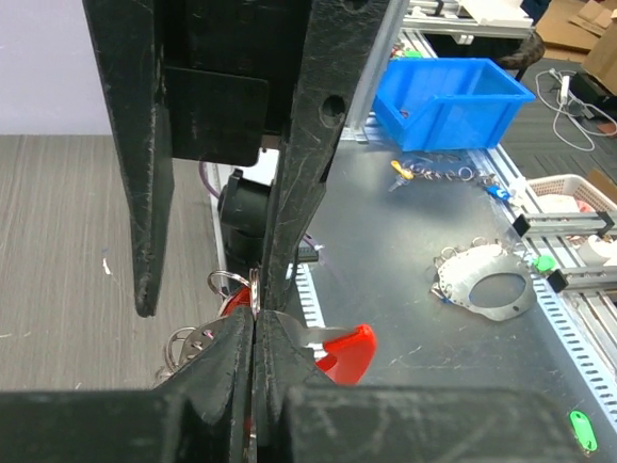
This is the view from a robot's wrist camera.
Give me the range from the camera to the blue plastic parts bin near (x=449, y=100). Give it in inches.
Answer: 30.5
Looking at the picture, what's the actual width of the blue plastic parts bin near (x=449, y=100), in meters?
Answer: 0.255
